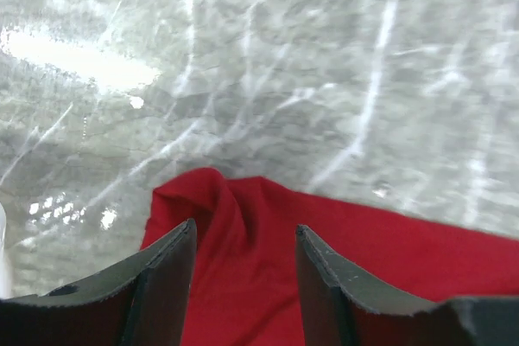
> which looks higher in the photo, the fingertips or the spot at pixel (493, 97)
The spot at pixel (493, 97).
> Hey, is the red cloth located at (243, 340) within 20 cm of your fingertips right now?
Yes.
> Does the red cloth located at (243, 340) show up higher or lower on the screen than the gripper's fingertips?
Lower.
